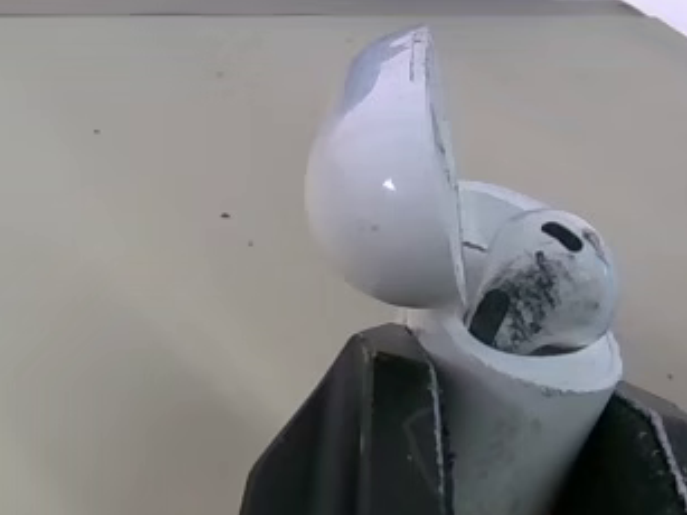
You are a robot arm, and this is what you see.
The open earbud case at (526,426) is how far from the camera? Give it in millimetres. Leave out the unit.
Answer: 73
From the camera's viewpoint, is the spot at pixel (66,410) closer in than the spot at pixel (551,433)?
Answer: no
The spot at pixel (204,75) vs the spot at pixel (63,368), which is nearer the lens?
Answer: spot at pixel (63,368)
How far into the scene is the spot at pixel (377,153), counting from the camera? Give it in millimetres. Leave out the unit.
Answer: 71
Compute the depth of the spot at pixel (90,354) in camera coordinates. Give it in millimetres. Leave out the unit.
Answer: 189
